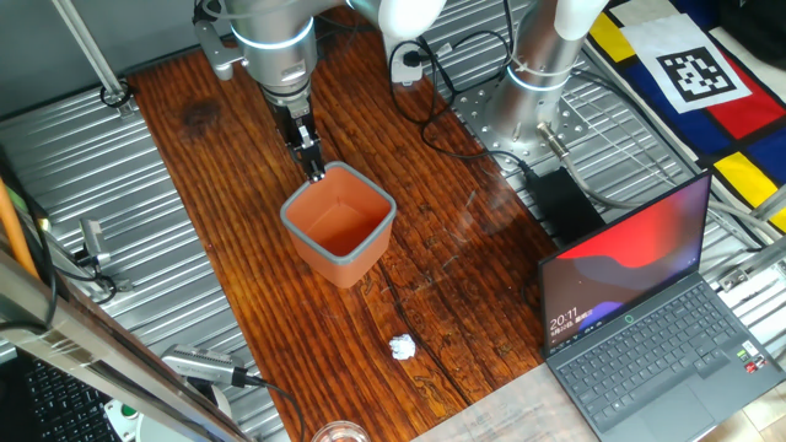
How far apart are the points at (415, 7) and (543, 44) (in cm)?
44.3
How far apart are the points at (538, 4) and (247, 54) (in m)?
0.511
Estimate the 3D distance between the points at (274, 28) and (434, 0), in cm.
18.6
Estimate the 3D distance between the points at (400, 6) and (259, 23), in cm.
16.4
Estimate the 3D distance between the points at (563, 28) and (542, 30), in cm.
3.9
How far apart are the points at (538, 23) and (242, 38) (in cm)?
52.9
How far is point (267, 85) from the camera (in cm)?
74.2
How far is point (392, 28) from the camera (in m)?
0.633
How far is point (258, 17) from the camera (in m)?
0.637
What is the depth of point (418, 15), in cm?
63.3
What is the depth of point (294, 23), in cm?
66.2
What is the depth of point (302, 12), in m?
0.664
